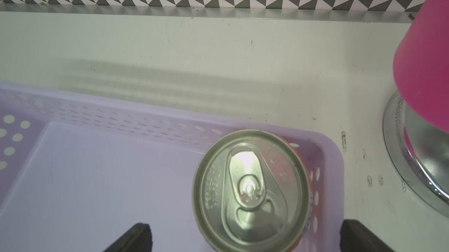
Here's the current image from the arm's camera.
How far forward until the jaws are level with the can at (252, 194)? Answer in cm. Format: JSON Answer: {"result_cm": 0.6}
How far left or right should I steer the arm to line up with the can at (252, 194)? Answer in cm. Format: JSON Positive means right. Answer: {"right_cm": 0.4}
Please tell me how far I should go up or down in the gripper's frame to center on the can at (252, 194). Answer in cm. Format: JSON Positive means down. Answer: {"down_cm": -1.6}
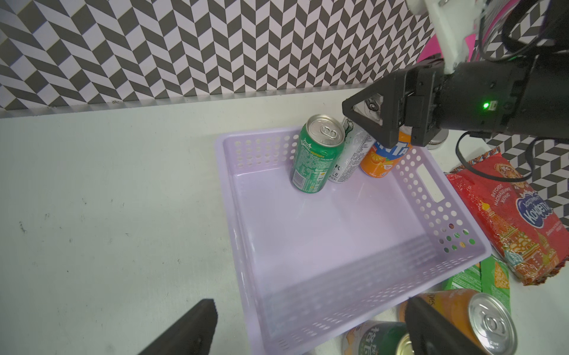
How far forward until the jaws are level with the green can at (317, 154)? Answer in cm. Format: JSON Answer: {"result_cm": 19.6}
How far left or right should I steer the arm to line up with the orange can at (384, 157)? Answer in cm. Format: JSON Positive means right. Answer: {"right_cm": 14.6}
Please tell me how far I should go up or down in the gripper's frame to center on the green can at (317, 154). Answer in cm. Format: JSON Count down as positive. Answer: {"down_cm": -0.7}
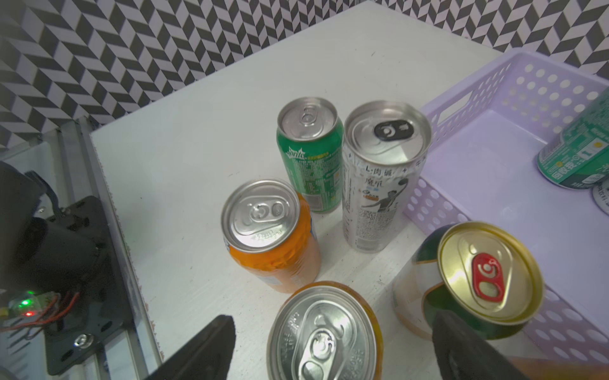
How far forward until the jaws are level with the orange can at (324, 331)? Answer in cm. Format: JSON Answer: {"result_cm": 0.7}
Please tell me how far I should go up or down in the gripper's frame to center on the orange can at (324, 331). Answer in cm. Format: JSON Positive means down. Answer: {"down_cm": 1.8}
